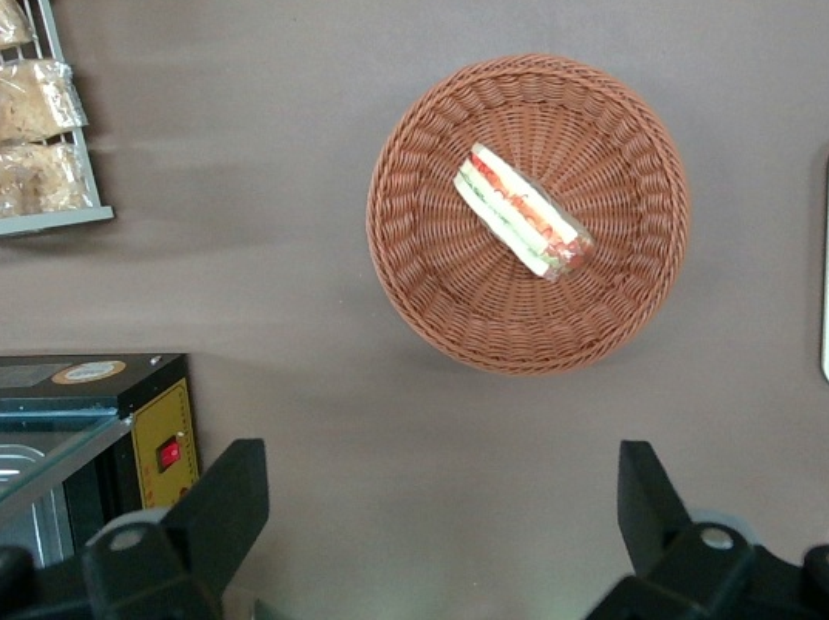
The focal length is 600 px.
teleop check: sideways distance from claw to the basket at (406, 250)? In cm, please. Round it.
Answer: 7 cm to the left or so.
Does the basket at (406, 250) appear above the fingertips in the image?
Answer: Yes.
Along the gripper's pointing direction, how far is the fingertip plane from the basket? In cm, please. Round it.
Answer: I'd say 42 cm.
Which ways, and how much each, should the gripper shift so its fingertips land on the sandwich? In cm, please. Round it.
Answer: Shift 4 cm to the right, 4 cm up and 34 cm forward.
